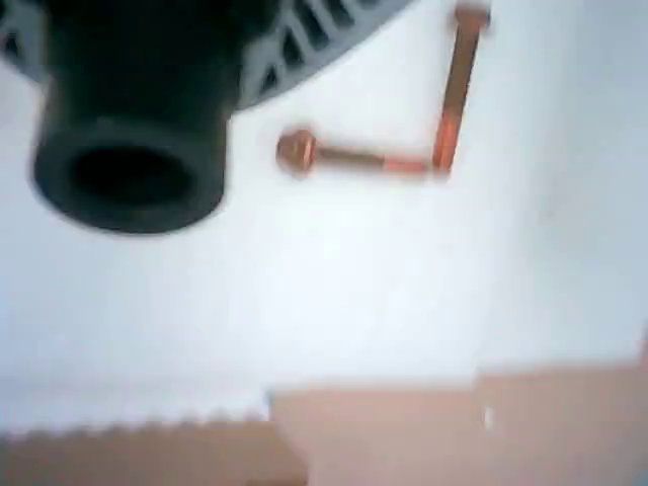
The spot at (x=489, y=395) has a depth from the camera of twenty-eight centimetres.
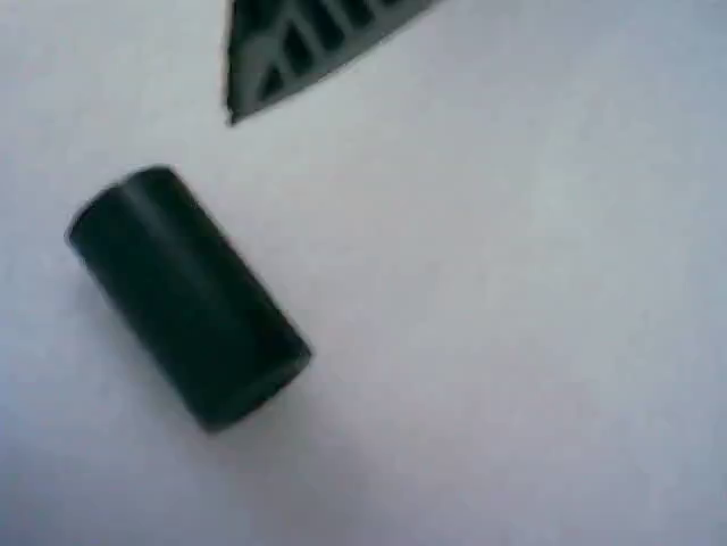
The spot at (x=723, y=400) has a depth from the camera of twenty-one centimetres.
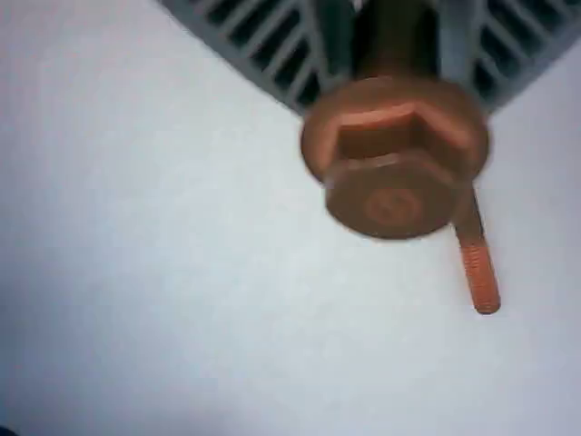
The spot at (x=576, y=372) has a depth from the camera of twenty-six centimetres.
